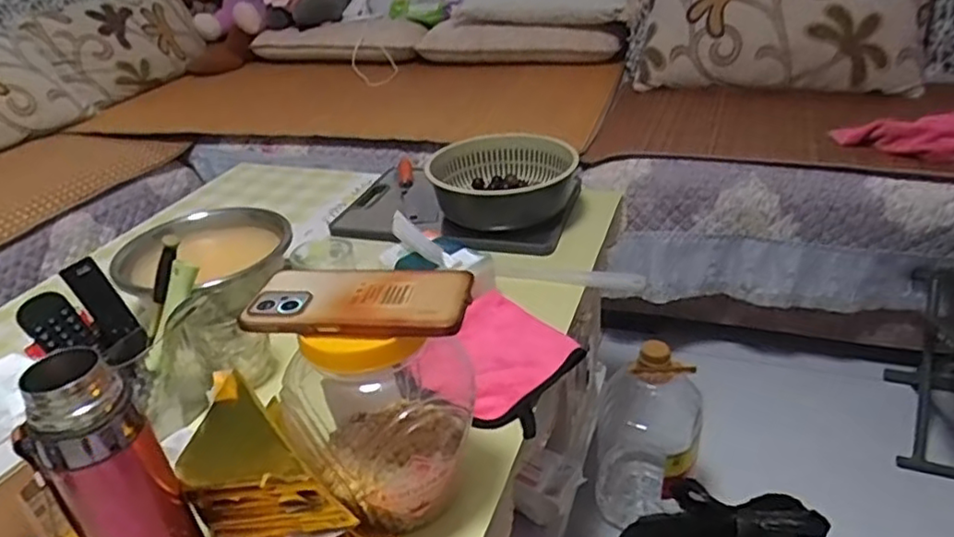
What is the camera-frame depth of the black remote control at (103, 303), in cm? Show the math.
Opposite edges: (77, 261), (133, 357)
Physical size across the view ≈ 11.3 cm
Apparent size = sqrt((133 - 77)^2 + (357 - 261)^2) = 111 px
Focal length ≈ 650 px
Depth = focal length * physical size / apparent size = 650 * 11.3 / 111 = 66.2 cm
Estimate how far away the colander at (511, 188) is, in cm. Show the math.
Opposite edges: (424, 173), (579, 162)
Physical size across the view ≈ 23.3 cm
Apparent size = sqrt((579 - 424)^2 + (173 - 162)^2) = 155 px
Depth = focal length * physical size / apparent size = 650 * 23.3 / 155 = 97.7 cm
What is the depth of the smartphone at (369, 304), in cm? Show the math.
Opposite edges: (248, 304), (469, 304)
Physical size across the view ≈ 16.4 cm
Apparent size = 469 - 248 = 221 px
Depth = focal length * physical size / apparent size = 650 * 16.4 / 221 = 48.2 cm
